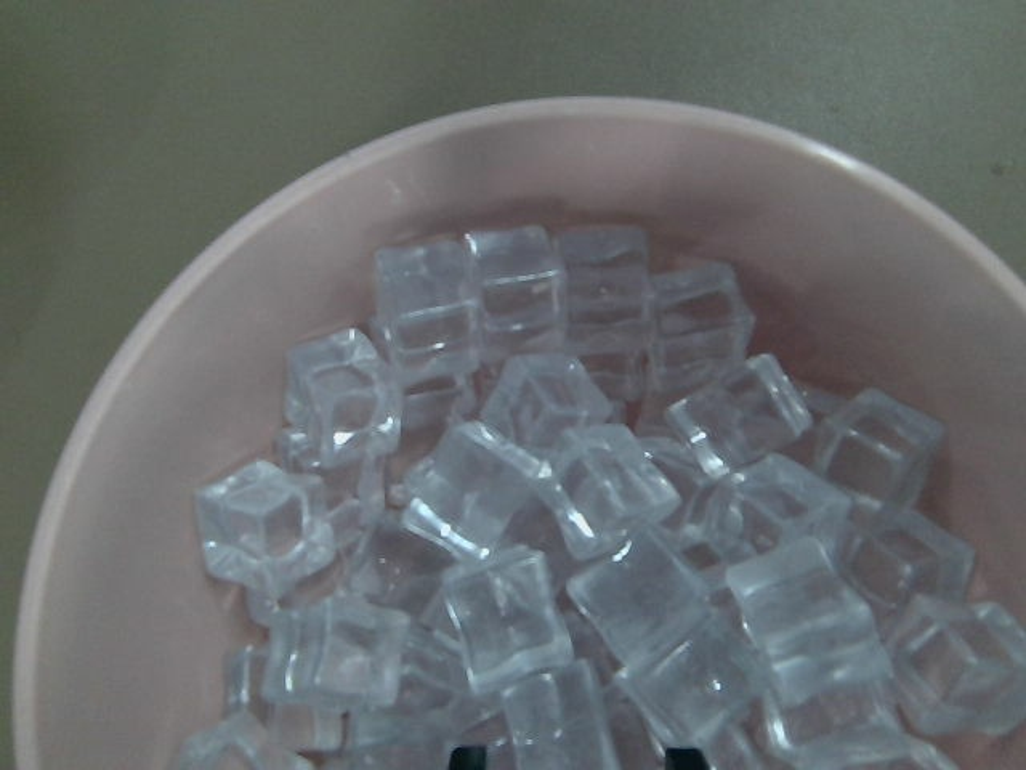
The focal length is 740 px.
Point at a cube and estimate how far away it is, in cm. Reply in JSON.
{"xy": [500, 602], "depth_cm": 16.2}
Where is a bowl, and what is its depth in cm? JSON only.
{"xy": [868, 287], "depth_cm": 15.1}
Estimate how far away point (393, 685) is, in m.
0.160
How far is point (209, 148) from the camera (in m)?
0.239
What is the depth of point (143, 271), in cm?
23.6
